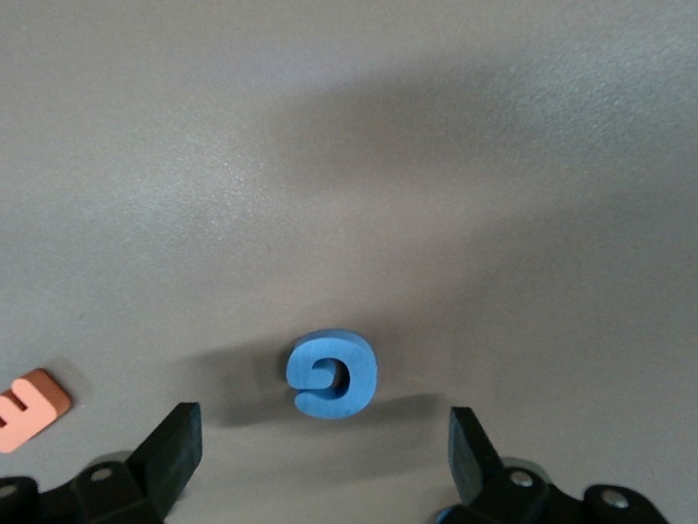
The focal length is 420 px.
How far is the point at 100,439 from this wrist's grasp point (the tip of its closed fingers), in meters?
0.09

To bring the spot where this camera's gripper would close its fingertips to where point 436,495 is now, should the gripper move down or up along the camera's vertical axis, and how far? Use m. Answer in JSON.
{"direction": "down", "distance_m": 0.029}

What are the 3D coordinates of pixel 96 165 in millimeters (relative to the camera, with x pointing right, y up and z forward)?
(-85, 34, 140)

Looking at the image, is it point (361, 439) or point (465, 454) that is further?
point (361, 439)

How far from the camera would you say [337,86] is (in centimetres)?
13.2

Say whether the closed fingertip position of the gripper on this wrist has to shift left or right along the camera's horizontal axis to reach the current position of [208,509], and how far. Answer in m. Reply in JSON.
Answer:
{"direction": "left", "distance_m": 0.049}

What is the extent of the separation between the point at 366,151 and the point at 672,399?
0.470 ft

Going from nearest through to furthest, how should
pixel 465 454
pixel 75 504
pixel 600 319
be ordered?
1. pixel 75 504
2. pixel 465 454
3. pixel 600 319

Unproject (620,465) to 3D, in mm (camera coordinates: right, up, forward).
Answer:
(103, -77, 162)

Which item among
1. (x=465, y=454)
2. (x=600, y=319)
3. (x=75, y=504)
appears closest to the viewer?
(x=75, y=504)

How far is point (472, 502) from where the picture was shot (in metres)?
0.09

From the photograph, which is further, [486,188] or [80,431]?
[80,431]

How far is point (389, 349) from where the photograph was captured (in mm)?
153

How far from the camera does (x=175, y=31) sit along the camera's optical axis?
12.9cm

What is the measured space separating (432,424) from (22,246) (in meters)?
0.16

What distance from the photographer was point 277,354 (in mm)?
155

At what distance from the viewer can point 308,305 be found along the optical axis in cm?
15.0

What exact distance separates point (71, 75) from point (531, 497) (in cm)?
17.8

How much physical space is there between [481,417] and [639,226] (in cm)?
8.7

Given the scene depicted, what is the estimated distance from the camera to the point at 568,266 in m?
0.14

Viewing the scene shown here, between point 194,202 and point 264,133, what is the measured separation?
3.3 cm

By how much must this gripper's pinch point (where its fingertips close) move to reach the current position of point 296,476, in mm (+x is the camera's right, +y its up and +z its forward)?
(-12, -21, 3)

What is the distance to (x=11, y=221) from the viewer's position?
145 mm

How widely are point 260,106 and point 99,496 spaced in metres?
0.12

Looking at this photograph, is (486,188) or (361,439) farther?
(361,439)

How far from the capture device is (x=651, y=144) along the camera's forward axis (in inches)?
5.26

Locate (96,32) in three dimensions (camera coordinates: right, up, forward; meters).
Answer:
(-0.079, 0.073, 0.130)
